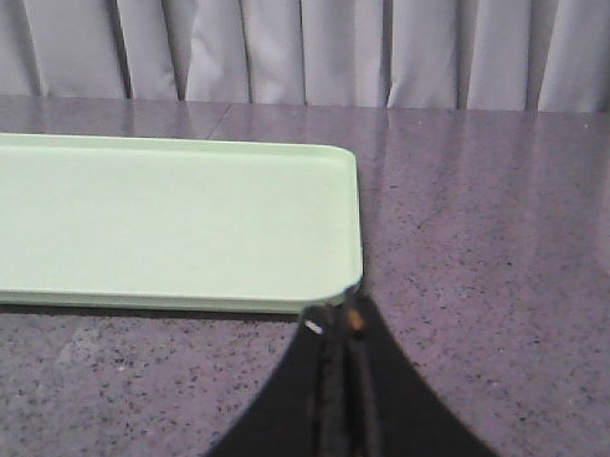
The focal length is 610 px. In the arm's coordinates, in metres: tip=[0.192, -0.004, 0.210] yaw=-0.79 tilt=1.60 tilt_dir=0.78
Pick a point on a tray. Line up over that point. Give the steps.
Tray: at (50, 219)
Going straight down, the gripper lands: below the image
Gap right in the image ~ -0.194 m
Gap up in the image ~ 0.279 m
Image right, in the arm's axes = (cos(yaw), sin(yaw)) = (cos(-0.79), sin(-0.79)) = (0.704, -0.710)
Image up, in the arm's axes = (-sin(yaw), cos(yaw)) = (0.710, 0.704)
Move = gap right * image right + gap up * image up = -0.194 * (0.704, -0.710) + 0.279 * (0.710, 0.704) = (0.062, 0.334) m
New position = tip + move = (0.192, -0.004) + (0.062, 0.334) = (0.254, 0.330) m
Length of the move = sqrt(0.062**2 + 0.334**2) = 0.340 m
Already lined up (within 0.02 m)? 0.340 >= 0.02, so no
